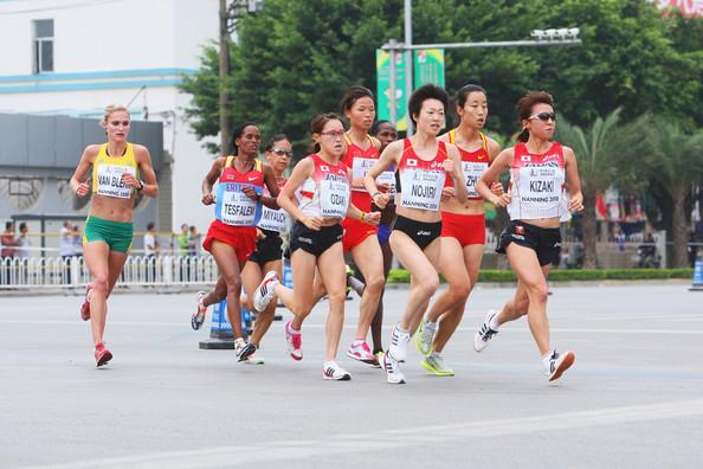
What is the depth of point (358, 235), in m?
12.750
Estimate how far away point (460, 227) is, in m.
12.336
